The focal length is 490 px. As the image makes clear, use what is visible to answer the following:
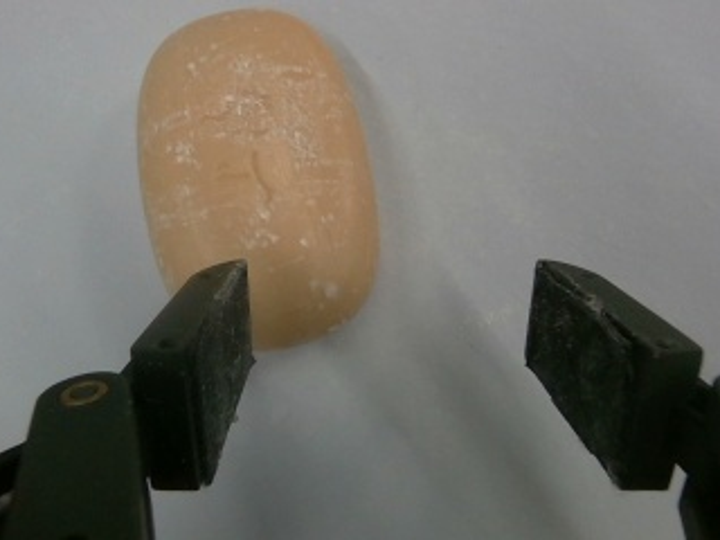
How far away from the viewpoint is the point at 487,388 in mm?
127

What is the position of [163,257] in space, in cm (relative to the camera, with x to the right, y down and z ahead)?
(-4.7, -0.3, 11.7)

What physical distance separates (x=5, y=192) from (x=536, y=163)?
15.4 centimetres

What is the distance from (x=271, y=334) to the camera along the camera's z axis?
114 millimetres

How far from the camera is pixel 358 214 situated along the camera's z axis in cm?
11.7

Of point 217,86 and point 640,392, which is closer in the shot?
point 640,392

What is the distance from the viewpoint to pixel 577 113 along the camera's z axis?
0.14 m

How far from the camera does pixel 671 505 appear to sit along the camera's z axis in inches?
4.48

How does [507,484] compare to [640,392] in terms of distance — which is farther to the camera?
[507,484]

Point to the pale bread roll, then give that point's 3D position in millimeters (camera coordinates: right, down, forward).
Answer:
(257,169), at (-24, -23, 114)

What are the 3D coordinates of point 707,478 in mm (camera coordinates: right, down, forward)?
(45, 27, 64)

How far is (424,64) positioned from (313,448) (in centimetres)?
11.3

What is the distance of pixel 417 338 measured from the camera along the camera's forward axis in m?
0.13

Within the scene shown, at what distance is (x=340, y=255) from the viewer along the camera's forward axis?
114 millimetres

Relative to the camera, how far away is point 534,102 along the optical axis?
14.1cm

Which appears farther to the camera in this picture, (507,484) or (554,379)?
(507,484)

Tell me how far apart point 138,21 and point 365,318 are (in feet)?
0.38
